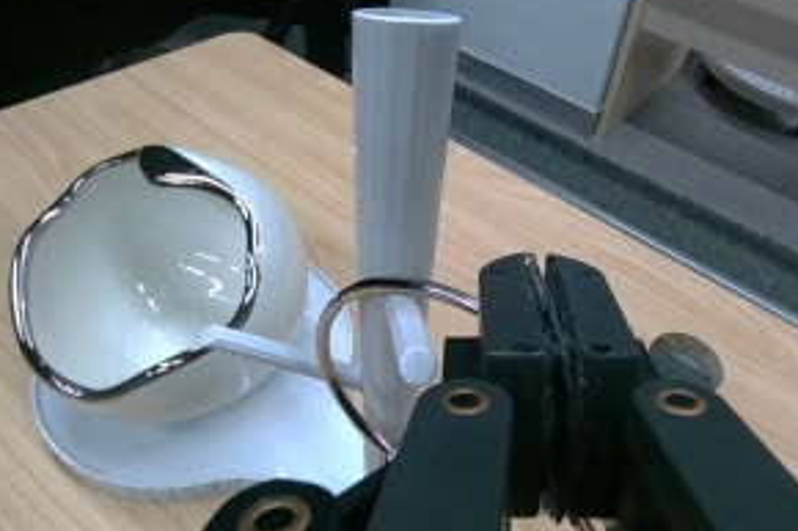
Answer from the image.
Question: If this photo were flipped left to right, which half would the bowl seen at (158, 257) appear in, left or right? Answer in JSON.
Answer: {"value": "right"}

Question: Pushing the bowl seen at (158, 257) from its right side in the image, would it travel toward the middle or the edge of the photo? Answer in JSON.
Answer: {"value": "the edge"}

